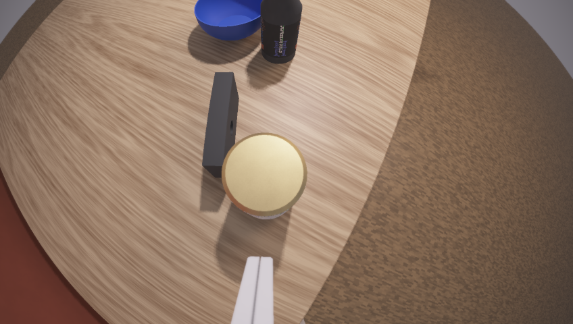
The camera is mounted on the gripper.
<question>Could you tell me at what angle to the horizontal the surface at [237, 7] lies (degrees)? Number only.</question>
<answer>48</answer>
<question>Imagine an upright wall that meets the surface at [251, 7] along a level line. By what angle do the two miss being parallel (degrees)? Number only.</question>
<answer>38</answer>
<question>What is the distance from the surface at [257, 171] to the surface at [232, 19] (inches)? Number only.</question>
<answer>13.1</answer>
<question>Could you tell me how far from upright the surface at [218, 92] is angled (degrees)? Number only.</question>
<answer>90</answer>
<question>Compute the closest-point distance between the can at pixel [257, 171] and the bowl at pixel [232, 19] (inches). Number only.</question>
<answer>7.7</answer>
